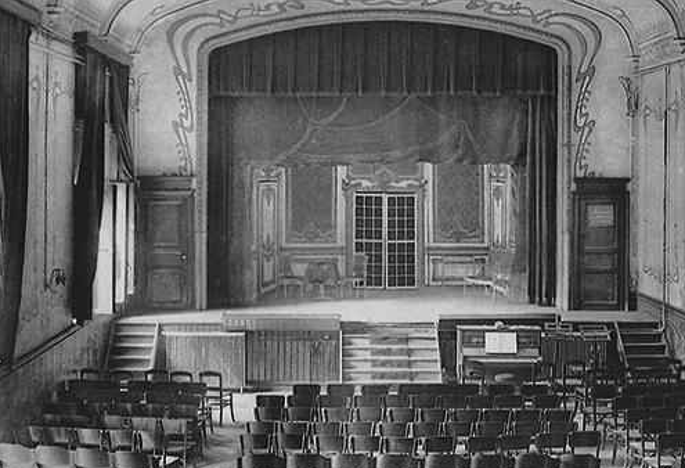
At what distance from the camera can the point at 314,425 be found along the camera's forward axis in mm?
11329

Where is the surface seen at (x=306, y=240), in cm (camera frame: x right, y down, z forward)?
(-83, 14, 2432)

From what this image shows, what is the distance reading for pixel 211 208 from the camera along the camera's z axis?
20.2 meters

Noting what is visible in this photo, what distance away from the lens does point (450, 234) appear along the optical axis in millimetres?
24799

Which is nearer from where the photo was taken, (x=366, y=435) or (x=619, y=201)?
(x=366, y=435)

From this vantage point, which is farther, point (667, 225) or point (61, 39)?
point (667, 225)

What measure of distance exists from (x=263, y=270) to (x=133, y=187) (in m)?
5.35

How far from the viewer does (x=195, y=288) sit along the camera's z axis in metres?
19.5

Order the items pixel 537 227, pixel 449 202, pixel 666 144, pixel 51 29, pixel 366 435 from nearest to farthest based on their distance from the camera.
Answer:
pixel 366 435 → pixel 51 29 → pixel 666 144 → pixel 537 227 → pixel 449 202

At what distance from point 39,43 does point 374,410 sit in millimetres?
6199

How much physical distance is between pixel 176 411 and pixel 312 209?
12.6 m

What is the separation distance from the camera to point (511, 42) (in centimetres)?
1976

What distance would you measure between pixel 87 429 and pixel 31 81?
469 centimetres

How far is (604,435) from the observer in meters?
13.1

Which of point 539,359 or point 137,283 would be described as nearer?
point 539,359

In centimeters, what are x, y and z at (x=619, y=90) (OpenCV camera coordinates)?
(503, -260, 1927)

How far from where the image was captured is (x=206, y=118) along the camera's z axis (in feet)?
64.9

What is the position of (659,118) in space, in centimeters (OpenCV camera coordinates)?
(523, -191, 1751)

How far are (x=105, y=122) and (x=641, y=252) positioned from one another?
959cm

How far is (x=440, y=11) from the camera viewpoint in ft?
62.2

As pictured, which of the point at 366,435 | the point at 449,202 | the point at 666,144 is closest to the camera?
the point at 366,435

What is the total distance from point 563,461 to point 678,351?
313 inches

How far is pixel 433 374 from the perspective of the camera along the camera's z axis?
57.2 ft
